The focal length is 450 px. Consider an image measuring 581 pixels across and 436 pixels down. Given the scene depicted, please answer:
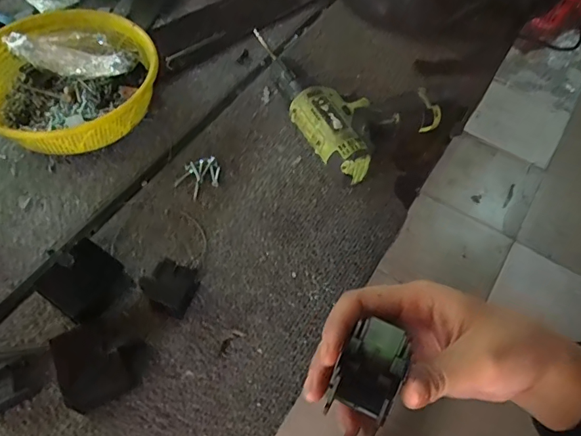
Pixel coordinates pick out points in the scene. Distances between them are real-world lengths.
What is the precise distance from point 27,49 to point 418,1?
498 mm

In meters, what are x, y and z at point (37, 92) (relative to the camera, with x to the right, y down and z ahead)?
(-0.289, -0.143, 0.523)

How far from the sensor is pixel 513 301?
156.6cm

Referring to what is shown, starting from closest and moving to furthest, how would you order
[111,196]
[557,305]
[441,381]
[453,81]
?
[441,381] < [111,196] < [453,81] < [557,305]

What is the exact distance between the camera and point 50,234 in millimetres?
451

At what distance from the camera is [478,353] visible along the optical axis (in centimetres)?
22.7

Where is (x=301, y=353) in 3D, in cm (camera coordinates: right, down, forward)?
(1.0, 12.4, 40.8)

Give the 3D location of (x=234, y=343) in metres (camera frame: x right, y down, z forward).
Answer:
(-0.050, 0.114, 0.406)

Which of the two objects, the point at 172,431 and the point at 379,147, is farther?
the point at 379,147

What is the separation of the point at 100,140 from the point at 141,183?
0.195 ft

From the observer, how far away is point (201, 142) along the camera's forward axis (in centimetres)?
52.1

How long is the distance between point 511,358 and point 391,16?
1.809ft

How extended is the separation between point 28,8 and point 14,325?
465 millimetres

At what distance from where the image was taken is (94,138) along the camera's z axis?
46.6 centimetres

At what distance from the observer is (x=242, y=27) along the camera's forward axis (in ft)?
2.02

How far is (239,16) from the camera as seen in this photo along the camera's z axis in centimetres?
62.3

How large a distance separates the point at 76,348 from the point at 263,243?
191 millimetres

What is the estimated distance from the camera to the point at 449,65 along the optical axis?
60.4cm

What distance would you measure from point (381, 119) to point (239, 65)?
207 millimetres

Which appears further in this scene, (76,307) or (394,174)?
(394,174)

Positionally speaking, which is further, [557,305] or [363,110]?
[557,305]

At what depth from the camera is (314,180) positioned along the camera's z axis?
1.664ft

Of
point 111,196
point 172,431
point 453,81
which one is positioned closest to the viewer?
point 172,431
